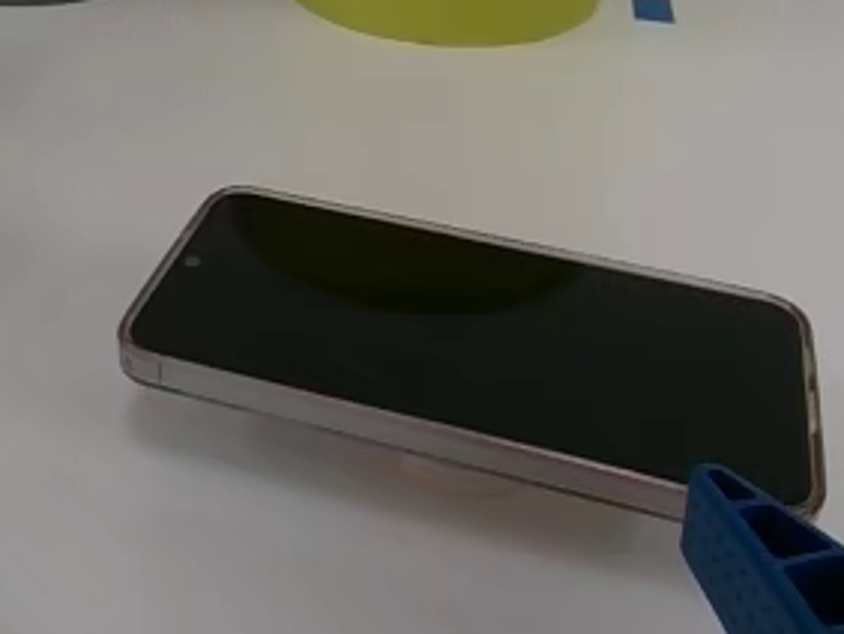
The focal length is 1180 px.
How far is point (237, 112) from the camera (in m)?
0.467
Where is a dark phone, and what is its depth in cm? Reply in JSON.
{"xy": [471, 342], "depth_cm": 28.7}
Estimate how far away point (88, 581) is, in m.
0.268
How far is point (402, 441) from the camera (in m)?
0.264
